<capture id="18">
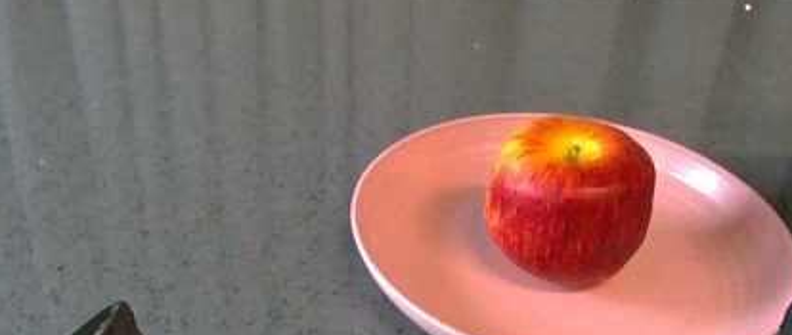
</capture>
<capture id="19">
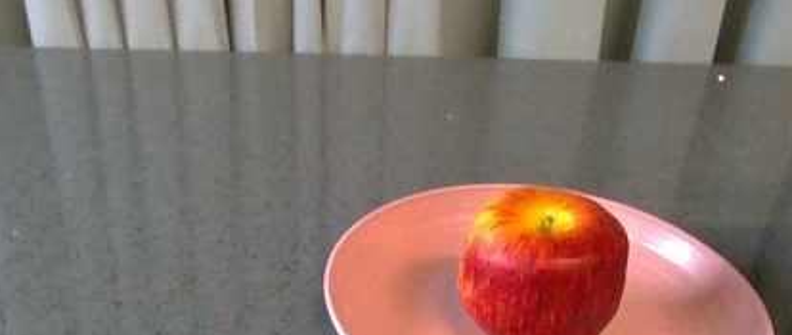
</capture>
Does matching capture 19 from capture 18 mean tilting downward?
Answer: no
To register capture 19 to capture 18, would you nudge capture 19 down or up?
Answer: up
